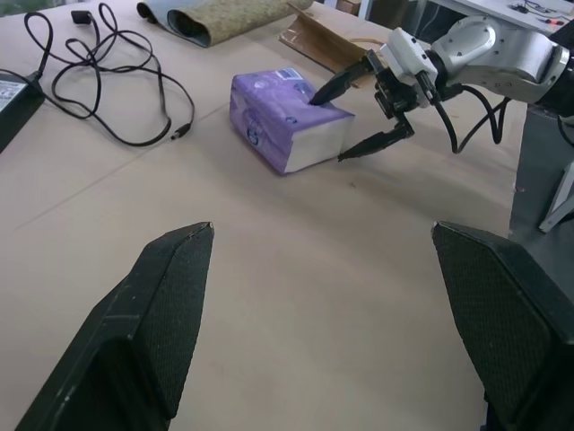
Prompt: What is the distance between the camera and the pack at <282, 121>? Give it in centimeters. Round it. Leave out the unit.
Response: 36

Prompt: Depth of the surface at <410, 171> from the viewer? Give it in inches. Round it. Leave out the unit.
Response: 17

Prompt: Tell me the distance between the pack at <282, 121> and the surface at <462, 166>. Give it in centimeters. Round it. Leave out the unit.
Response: 26

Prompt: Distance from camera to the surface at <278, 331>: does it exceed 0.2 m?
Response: Yes

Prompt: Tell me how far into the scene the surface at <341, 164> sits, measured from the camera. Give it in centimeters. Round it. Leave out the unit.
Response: 43

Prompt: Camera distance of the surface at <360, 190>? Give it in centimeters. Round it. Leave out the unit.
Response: 40

